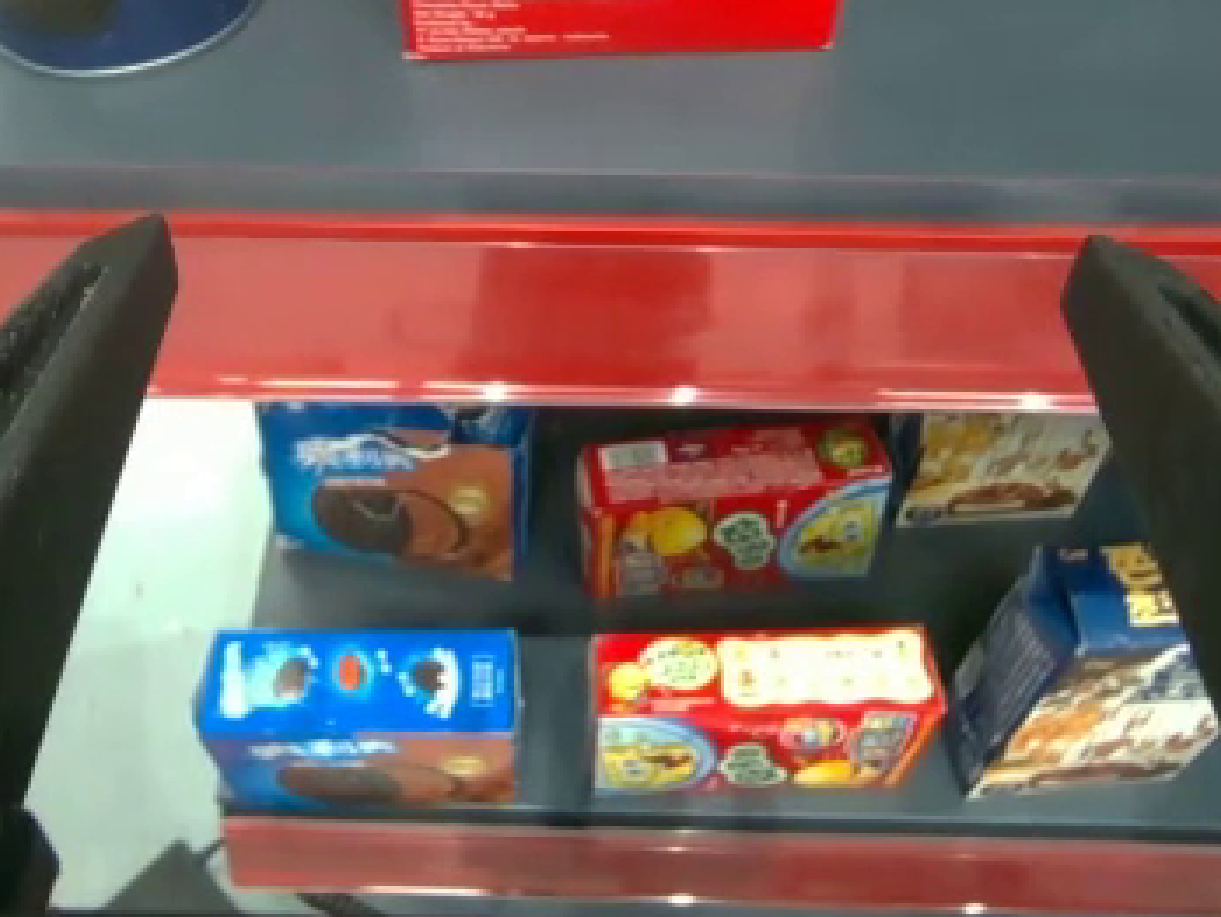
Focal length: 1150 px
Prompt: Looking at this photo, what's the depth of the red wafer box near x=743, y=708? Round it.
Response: Its depth is about 49 centimeters.

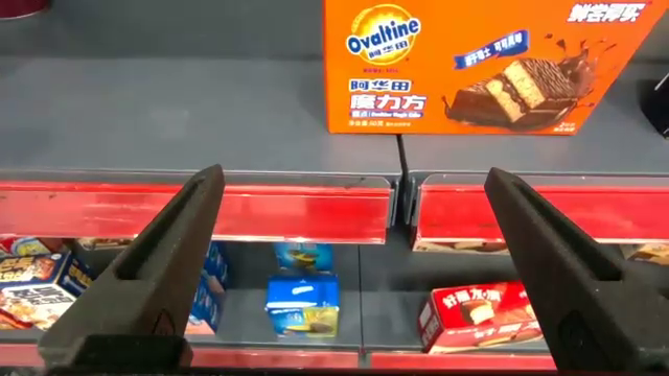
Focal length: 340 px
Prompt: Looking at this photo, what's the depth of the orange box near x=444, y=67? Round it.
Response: Its depth is about 20 centimeters.

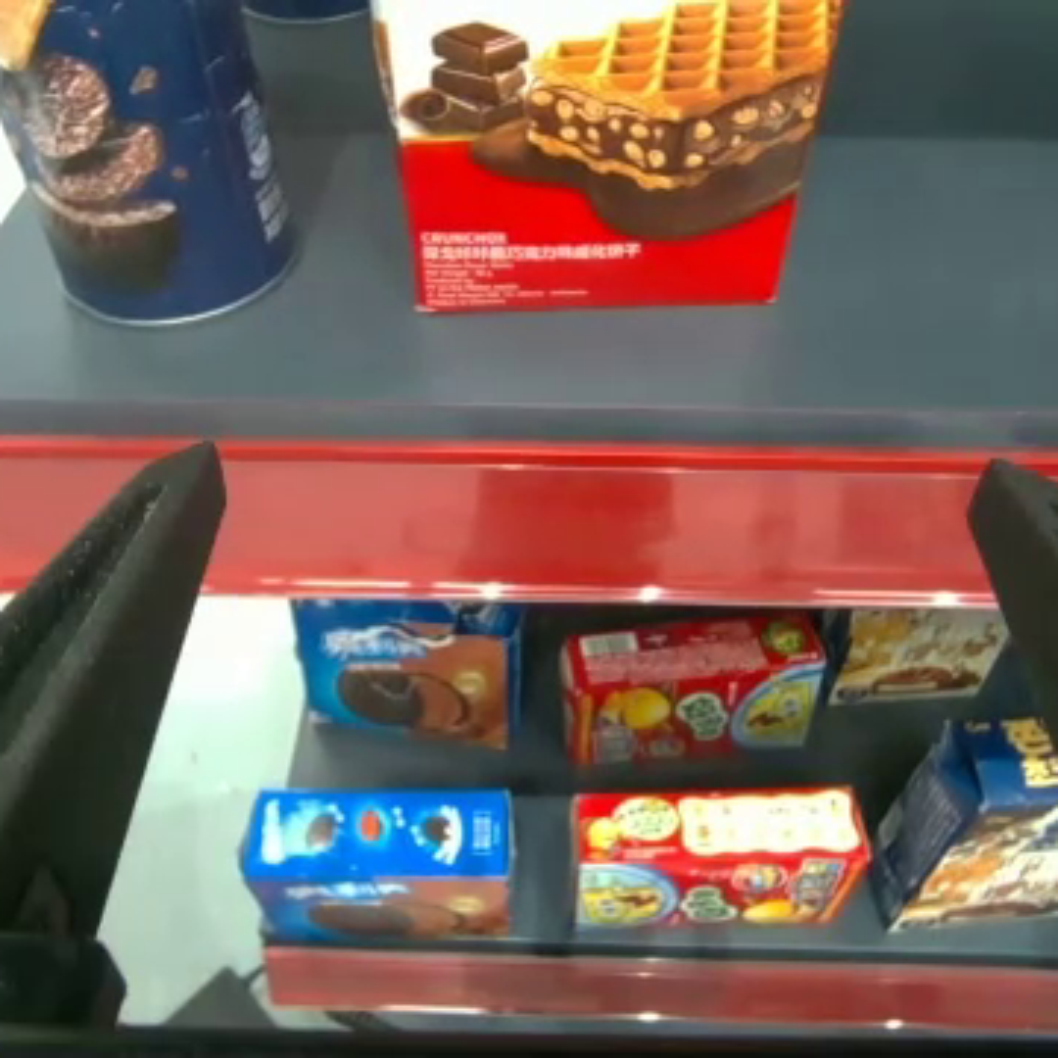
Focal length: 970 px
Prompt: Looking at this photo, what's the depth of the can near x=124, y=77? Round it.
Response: Its depth is about 21 centimeters.

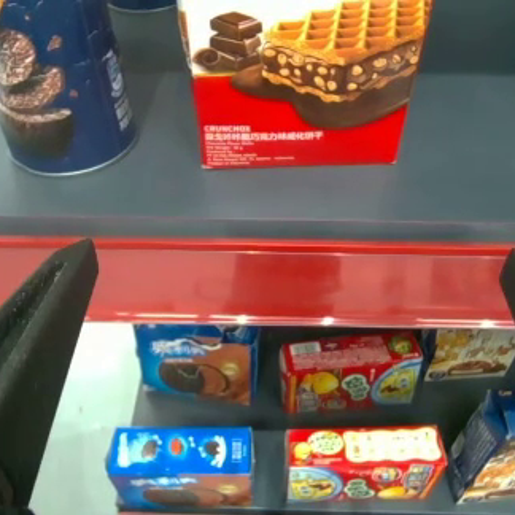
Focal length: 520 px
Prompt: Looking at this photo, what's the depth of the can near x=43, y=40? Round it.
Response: Its depth is about 21 centimeters.

